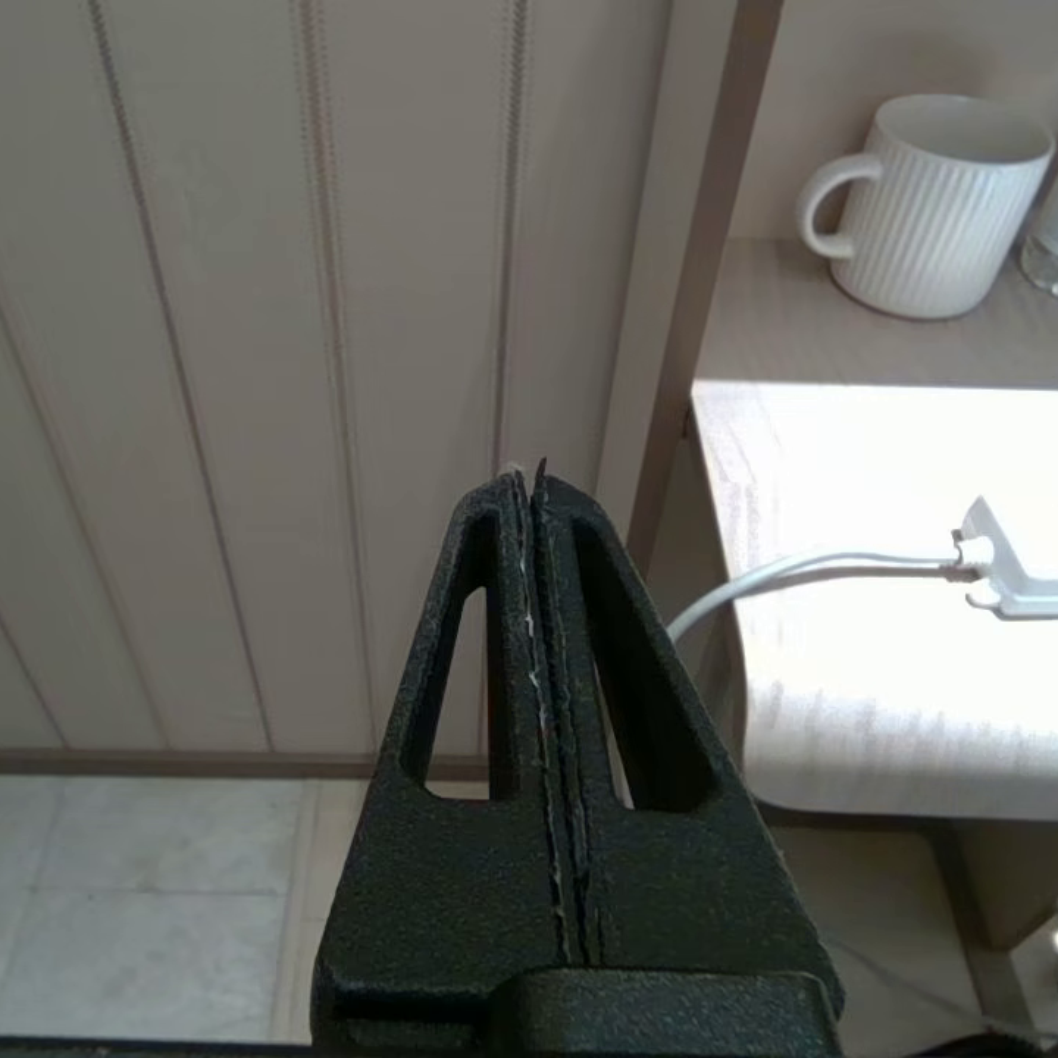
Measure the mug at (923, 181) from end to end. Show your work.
Real size ≈ 12.2 cm
Edges: (866, 302), (965, 95)
Size in the image = √((965 - 866)² + (302 - 95)²) = 229 px
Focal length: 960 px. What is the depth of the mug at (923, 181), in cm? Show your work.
Depth = focal length · real size / size in the image = 960 · 12.2 / 229 = 51.1 cm
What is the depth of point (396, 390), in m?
0.727
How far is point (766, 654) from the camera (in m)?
0.384
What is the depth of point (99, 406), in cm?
73.8
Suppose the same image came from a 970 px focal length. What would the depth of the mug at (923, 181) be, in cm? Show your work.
Depth = focal length · real size / size in the image = 970 · 12.2 / 229 = 51.7 cm
